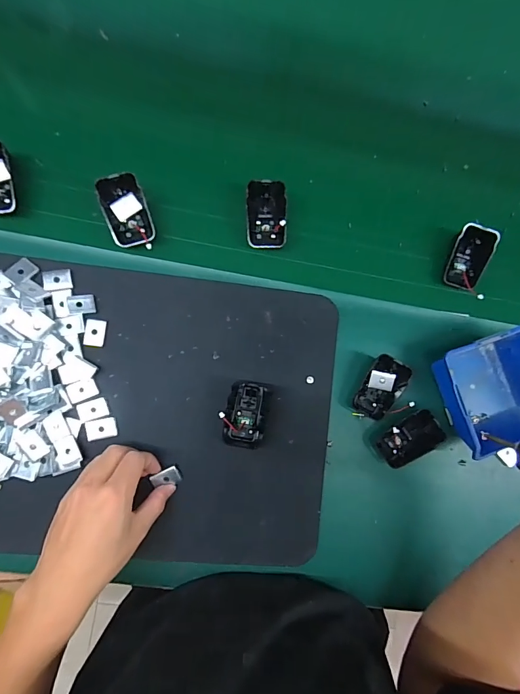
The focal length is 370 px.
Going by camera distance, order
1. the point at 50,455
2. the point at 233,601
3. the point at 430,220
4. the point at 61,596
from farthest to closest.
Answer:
the point at 430,220 → the point at 50,455 → the point at 233,601 → the point at 61,596

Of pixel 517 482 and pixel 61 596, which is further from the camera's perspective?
pixel 517 482

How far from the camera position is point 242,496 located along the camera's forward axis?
0.398 m

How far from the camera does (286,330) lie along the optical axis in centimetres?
42.0

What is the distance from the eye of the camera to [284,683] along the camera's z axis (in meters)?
0.243

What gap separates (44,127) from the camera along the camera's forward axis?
1.042 metres

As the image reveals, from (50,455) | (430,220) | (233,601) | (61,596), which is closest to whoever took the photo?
(61,596)

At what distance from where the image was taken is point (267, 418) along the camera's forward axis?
41.1 cm

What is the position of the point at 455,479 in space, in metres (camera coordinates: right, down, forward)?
(0.236, 0.159, 0.427)

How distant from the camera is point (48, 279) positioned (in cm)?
40.8

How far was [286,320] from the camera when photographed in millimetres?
420

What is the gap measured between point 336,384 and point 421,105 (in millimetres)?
376

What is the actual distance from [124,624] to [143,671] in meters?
0.149

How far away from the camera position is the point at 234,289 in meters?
0.417

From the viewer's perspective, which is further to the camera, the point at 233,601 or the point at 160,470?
the point at 160,470

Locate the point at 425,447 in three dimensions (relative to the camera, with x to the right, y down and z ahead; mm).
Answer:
(179, 108, 385)

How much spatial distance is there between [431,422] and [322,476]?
0.133 metres

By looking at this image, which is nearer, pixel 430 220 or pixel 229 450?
pixel 229 450

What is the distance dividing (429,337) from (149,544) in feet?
1.256

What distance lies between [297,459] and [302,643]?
0.166 m

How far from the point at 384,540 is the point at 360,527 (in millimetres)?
35

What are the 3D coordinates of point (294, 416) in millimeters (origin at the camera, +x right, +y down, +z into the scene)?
(40, 78, 412)

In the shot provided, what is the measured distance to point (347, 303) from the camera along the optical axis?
0.428 m
